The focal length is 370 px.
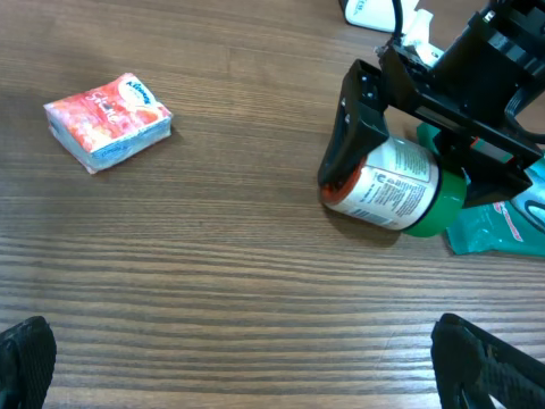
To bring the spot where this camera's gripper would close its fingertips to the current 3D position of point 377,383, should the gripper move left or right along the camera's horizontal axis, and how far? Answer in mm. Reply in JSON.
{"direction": "right", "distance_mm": 75}

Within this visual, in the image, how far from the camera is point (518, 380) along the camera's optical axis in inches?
2.76

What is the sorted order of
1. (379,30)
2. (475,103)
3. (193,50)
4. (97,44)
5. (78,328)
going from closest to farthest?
(78,328), (475,103), (97,44), (193,50), (379,30)

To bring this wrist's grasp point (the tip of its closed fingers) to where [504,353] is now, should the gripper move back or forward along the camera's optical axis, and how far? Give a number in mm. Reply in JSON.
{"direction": "back", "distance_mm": 19}

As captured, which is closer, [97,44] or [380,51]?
[380,51]

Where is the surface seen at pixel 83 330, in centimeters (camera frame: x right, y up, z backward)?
(-10.7, -7.1, -20.1)

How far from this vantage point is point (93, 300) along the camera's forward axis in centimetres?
21.0

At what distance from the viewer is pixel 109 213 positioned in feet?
0.791

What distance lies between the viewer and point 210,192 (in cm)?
27.5

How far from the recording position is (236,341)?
226 millimetres

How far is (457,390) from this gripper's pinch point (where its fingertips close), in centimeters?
5.1

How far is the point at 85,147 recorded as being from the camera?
0.754ft

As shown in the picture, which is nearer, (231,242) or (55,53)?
(231,242)

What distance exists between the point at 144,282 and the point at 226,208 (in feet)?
0.262

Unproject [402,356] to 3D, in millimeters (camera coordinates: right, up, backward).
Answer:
(88, -103, -257)

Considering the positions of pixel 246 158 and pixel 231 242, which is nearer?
pixel 231 242

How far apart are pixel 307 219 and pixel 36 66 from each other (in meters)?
0.251

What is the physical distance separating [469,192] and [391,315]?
0.105 meters

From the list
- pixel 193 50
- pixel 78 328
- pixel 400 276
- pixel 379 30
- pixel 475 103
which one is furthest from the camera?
pixel 379 30

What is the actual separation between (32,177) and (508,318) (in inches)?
14.58

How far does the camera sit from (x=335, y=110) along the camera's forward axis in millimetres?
371

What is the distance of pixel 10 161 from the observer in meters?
0.236

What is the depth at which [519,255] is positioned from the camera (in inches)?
13.55

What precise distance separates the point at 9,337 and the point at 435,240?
315 mm

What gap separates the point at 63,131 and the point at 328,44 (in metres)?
0.310

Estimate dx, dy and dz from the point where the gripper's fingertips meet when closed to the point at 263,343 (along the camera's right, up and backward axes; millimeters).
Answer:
(2, -53, -136)

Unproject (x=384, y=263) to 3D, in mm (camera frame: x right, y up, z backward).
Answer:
(86, -45, -293)
